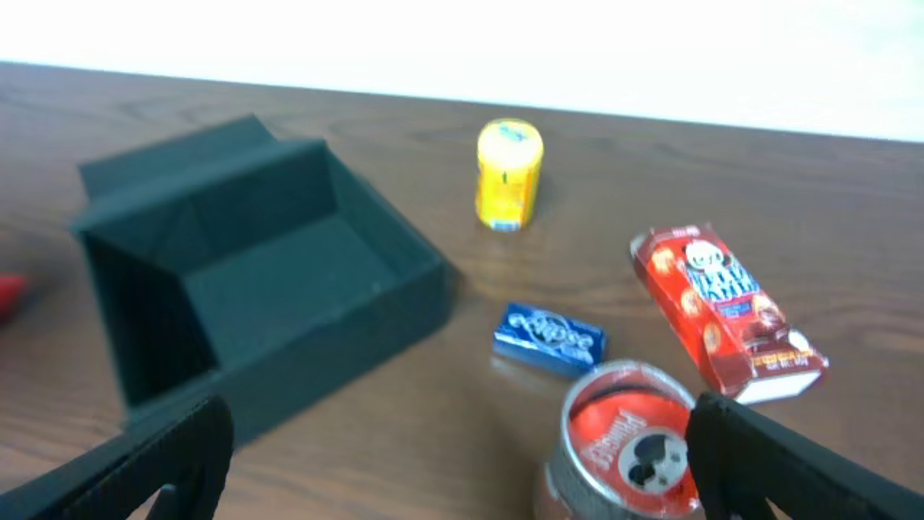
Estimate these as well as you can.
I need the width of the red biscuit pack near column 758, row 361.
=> approx. 7.0 cm
